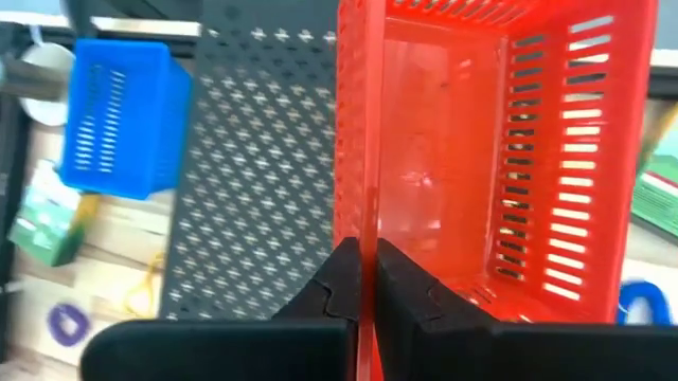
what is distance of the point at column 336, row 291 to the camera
69 millimeters.
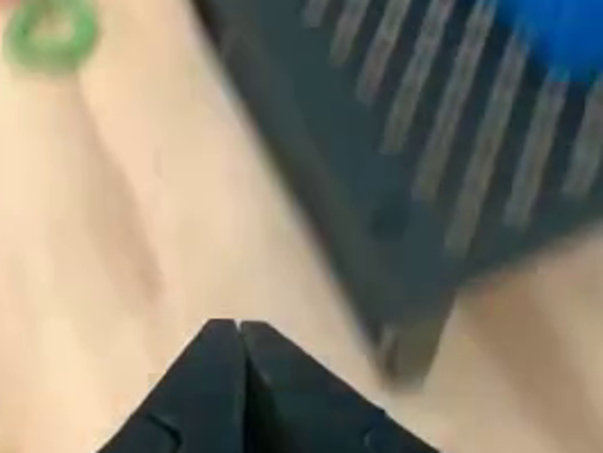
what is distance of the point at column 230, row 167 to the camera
353 millimeters.
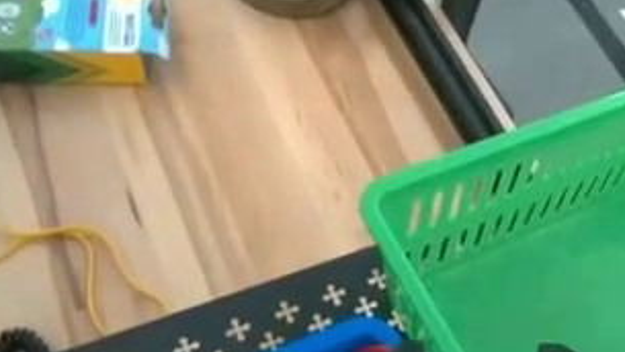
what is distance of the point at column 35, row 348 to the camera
332 millimeters.
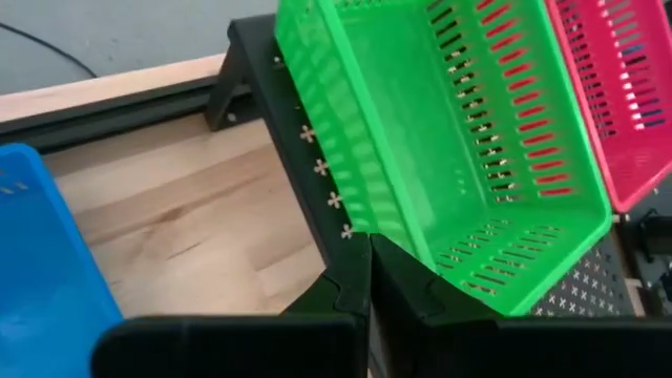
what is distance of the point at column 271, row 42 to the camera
148 millimeters.
